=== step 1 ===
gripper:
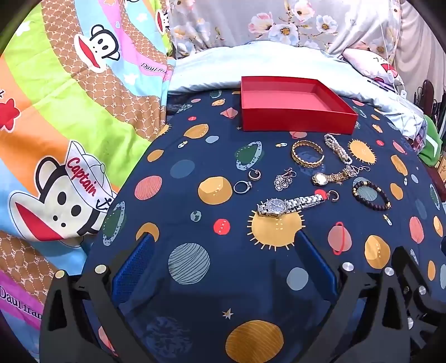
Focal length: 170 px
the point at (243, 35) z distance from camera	87.6 cm
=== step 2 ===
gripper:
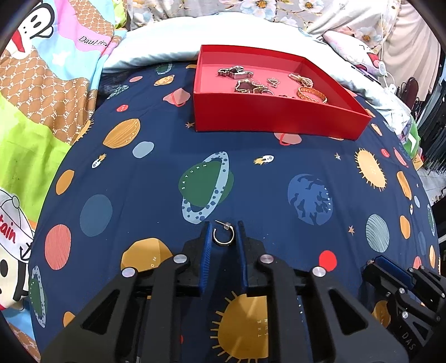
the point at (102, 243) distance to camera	11.0 cm
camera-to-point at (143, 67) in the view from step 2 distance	30.4 cm
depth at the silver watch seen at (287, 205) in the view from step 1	19.8 cm
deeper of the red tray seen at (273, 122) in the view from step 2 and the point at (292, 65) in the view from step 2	the point at (292, 65) in the view from step 2
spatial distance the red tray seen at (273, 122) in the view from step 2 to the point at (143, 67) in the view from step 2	33.8 cm
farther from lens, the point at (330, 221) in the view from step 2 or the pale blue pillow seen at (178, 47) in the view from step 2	the pale blue pillow seen at (178, 47) in the view from step 2
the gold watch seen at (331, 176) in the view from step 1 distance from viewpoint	21.9 cm
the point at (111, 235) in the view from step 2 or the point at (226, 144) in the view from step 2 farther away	the point at (226, 144) in the view from step 2
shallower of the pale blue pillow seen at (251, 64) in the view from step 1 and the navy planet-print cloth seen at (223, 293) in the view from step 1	the navy planet-print cloth
